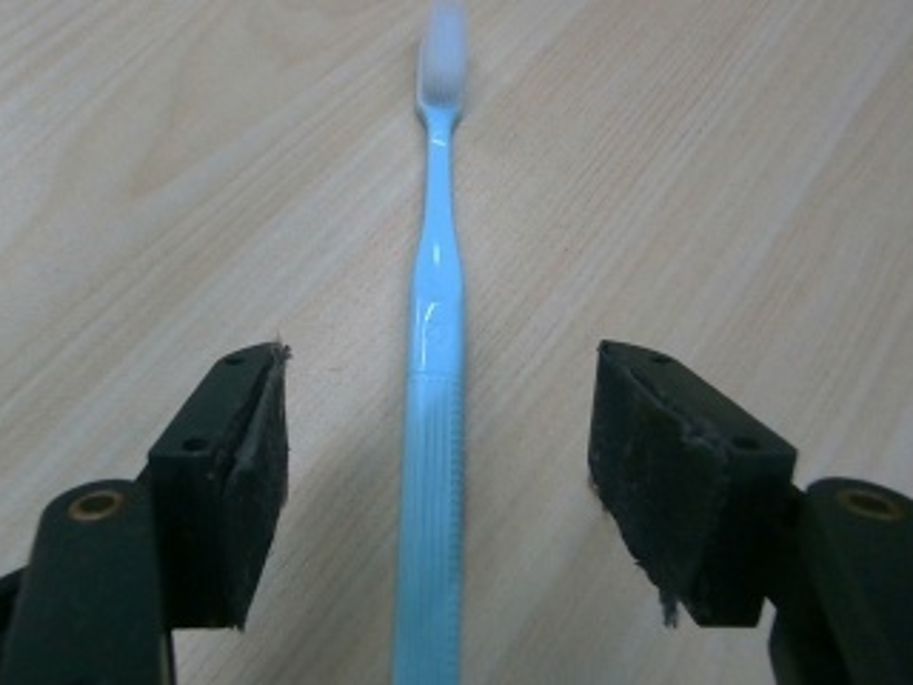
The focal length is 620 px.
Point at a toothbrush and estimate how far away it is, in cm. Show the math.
Location: (437, 372)
Opposite edges: (409, 341), (463, 344)
Size in pixels = √((463 - 409)² + (344 - 341)²) = 54 px
Actual size ≈ 1.2 cm
Depth = focal length · actual size / size in pixels = 620 · 1.2 / 54 = 13.8 cm
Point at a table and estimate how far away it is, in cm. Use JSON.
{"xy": [1, 215], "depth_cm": 15.6}
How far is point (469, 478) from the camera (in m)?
0.136
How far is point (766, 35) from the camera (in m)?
0.183
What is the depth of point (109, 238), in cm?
15.4
